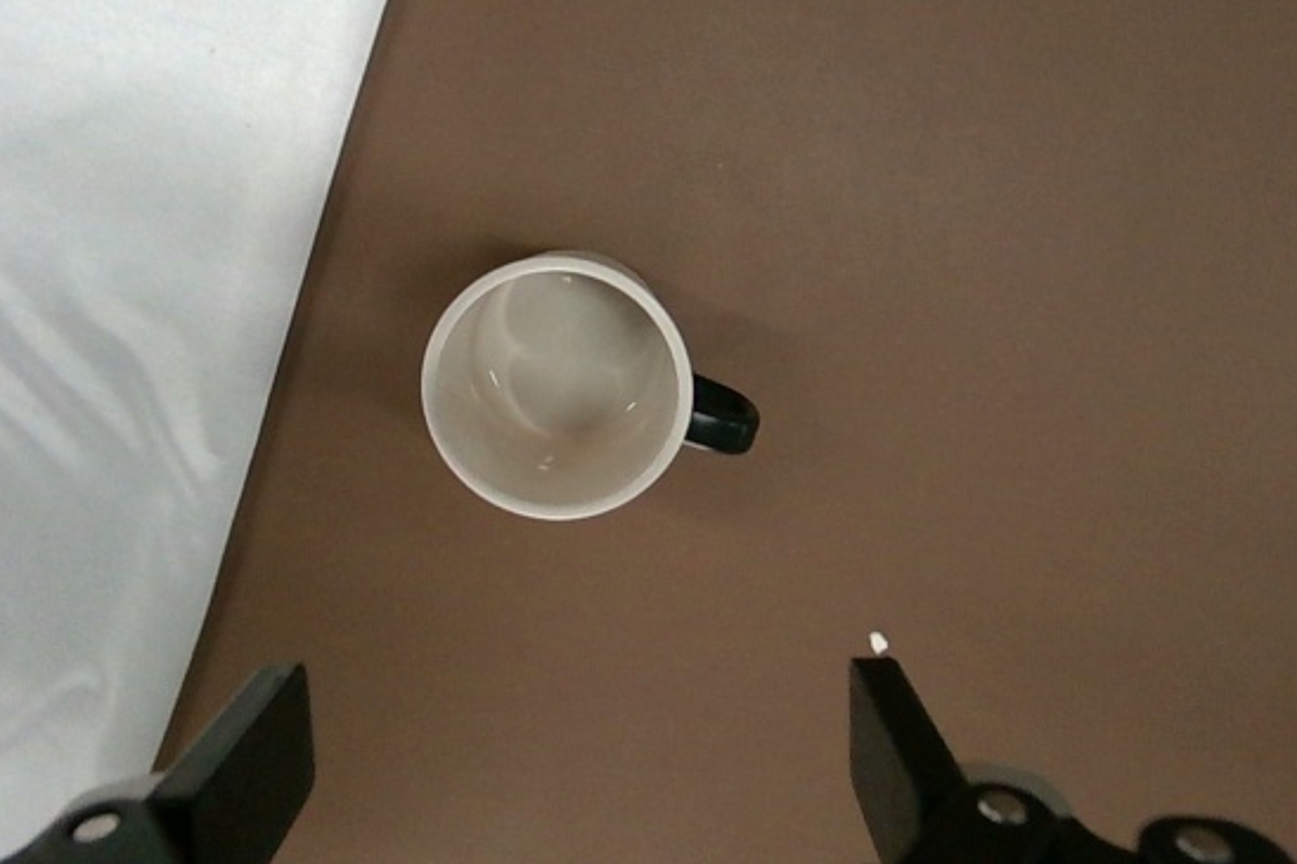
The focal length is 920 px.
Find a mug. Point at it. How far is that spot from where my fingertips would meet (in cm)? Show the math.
Where the fingertips would meet: pixel (581, 673), depth ≈ 16.4 cm
Mug: pixel (555, 391), depth ≈ 40.7 cm
Ahead = object depth - fingertip depth = 40.7 - 16.4 = 24.3 cm
Right of the fingertips ≈ -2.8 cm
Down from the fingertips ≈ -3.7 cm
Distance = √(ahead² + right² + down²) = √(24.3² + (-2.8)² + (-3.7)²) = 24.7 cm
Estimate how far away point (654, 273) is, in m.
0.401
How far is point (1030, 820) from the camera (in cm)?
10.1
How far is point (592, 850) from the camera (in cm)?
44.6
